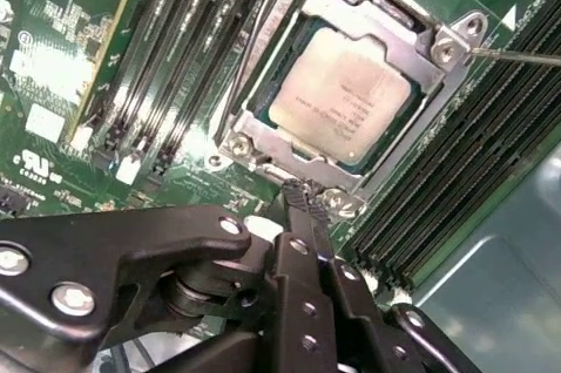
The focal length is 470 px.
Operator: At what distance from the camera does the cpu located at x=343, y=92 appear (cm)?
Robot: 17.2 centimeters
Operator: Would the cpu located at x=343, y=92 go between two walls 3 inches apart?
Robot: yes
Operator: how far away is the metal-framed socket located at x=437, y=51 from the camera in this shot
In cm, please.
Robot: 16.6 centimeters
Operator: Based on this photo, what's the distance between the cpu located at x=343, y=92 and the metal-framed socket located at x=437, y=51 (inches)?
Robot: 1.4 inches
